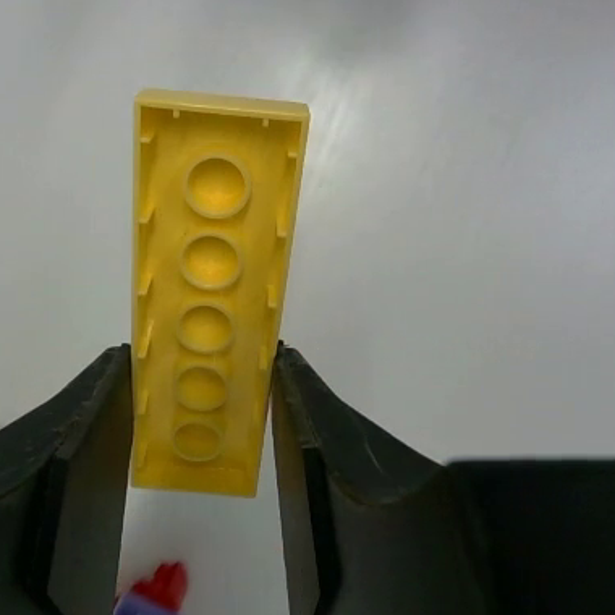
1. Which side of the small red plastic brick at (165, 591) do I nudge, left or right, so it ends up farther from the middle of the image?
right
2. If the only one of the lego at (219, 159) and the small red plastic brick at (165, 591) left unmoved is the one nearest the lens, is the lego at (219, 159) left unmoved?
yes
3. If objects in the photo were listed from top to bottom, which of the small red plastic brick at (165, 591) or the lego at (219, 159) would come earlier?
the lego
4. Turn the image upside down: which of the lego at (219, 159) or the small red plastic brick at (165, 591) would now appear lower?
the lego
